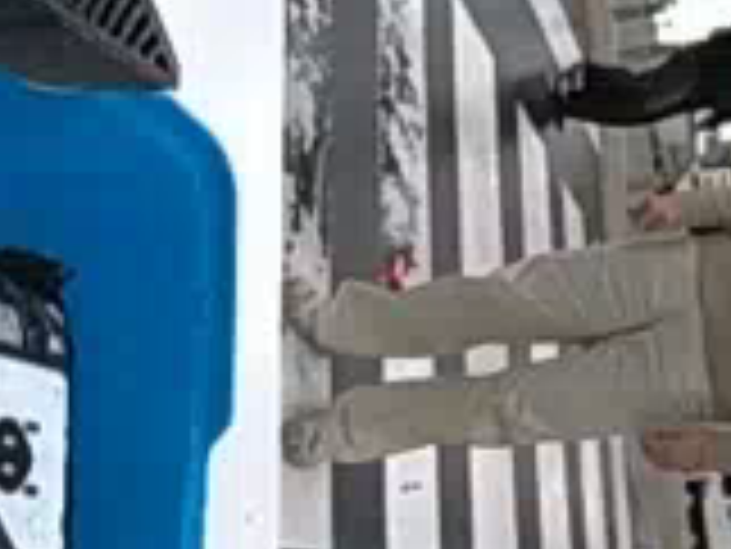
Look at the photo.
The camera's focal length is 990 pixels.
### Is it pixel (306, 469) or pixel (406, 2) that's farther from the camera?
pixel (406, 2)

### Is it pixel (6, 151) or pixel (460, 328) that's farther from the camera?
pixel (460, 328)

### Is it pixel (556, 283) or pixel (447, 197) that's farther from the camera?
pixel (447, 197)

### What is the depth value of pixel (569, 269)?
roughly 6.6 feet

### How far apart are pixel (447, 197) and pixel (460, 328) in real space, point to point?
roughly 4.6 feet

